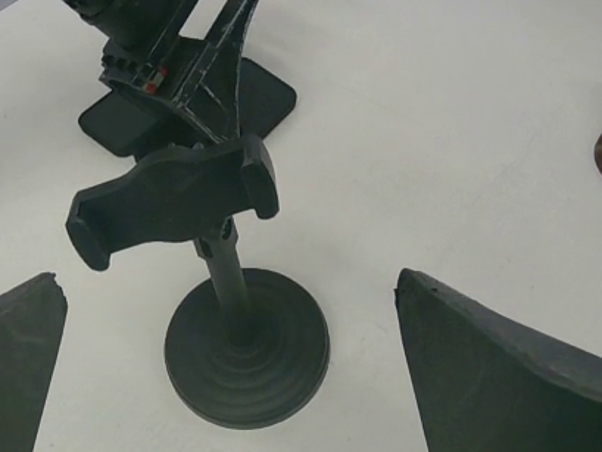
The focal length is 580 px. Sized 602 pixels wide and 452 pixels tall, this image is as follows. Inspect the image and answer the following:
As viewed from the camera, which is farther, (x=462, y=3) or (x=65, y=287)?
(x=462, y=3)

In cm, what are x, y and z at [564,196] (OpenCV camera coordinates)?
(19.8, -2.2, 45.8)

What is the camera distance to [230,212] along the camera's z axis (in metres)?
0.219

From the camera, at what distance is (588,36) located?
0.565 m

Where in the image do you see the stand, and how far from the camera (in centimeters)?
(242, 351), 37.7 centimeters

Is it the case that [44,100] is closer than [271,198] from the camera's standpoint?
No

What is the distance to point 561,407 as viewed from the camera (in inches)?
3.13

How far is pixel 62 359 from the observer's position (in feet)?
1.291

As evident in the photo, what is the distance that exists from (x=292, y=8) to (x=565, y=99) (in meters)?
0.286

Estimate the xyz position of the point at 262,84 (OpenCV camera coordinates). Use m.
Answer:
(-0.037, -0.133, 0.537)

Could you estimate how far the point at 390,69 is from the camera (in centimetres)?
55.2

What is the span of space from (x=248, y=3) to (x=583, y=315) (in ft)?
1.013

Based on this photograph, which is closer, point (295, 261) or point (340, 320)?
point (340, 320)

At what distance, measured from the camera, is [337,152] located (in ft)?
1.624

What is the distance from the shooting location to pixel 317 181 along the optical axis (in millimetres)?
478

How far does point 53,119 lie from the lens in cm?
53.8

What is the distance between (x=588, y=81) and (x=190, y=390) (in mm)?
428

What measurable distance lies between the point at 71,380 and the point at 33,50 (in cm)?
40.0
